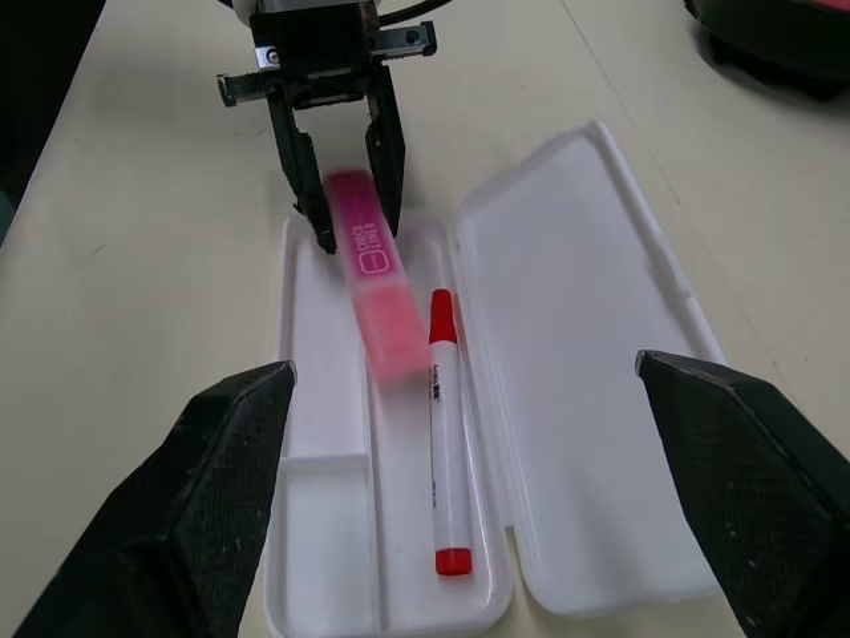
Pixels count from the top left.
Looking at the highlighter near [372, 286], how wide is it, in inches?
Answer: Edge to edge, the highlighter near [372, 286] spans 1.0 inches.
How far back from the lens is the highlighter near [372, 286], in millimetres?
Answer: Seen from the camera, the highlighter near [372, 286] lies at a depth of 230 millimetres.
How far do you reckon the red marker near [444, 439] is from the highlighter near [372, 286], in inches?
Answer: The distance from the red marker near [444, 439] to the highlighter near [372, 286] is 2.9 inches.
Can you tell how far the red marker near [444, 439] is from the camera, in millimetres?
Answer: The red marker near [444, 439] lies at roughly 219 millimetres from the camera.
